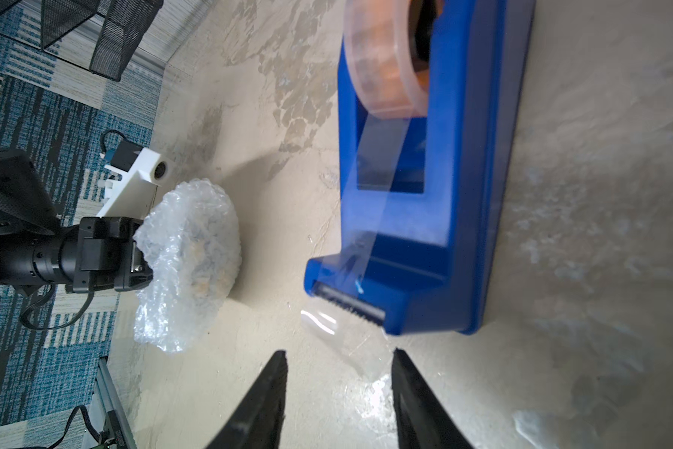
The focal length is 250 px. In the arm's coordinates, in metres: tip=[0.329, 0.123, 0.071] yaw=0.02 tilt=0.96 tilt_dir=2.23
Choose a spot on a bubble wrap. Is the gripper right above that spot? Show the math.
Bubble wrap: pixel (186, 237)
Where the gripper would land: (407, 345)
Error right in the image ≈ -0.125 m
Error up in the image ≈ 0.059 m
Image right, in the arm's axes = (cos(yaw), sin(yaw)) = (cos(0.02), sin(0.02)) = (1.000, 0.020)
Image up, in the arm's axes = (-sin(yaw), cos(yaw)) = (-0.020, 1.000)
Move = error right · image right + error up · image up = -0.125 · (1.000, 0.020) + 0.059 · (-0.020, 1.000) = (-0.126, 0.056) m
Target = tip + move = (0.329, 0.123) + (-0.126, 0.056) = (0.203, 0.179) m
Length of the move = √((-0.126)² + 0.056²) = 0.138 m
Lined up (within 0.02 m)? 0.138 ≥ 0.02, so no
